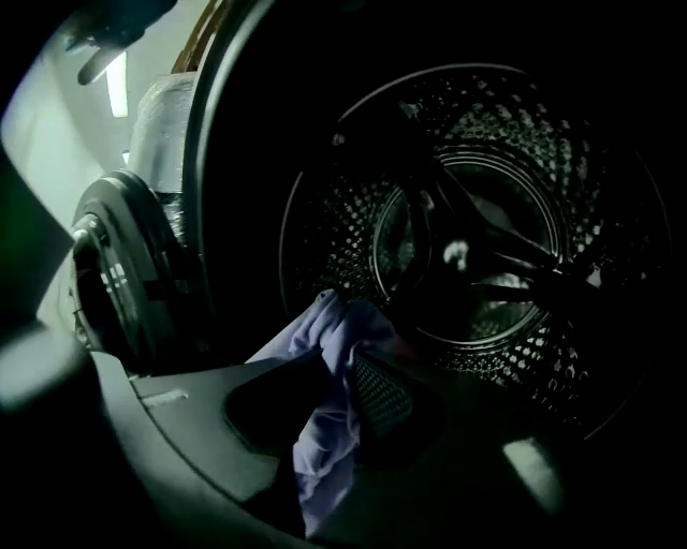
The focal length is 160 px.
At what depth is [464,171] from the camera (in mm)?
277

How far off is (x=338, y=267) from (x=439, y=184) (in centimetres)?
32.8

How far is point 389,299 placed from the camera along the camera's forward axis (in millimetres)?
501

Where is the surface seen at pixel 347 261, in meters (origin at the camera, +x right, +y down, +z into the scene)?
(0.016, -0.030, 0.435)

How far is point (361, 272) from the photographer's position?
0.482 metres

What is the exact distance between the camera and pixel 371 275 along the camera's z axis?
0.519 metres

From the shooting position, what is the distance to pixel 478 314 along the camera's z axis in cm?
34.0

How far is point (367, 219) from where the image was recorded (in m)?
0.452

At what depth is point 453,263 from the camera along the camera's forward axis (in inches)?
14.52

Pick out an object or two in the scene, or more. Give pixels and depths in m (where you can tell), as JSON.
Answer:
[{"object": "cloth", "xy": [321, 429]}, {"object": "perforated drum", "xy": [484, 248], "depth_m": 0.299}]

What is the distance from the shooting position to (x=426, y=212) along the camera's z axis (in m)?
0.369

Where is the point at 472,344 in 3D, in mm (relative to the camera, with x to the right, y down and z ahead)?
(354, 196, 344)
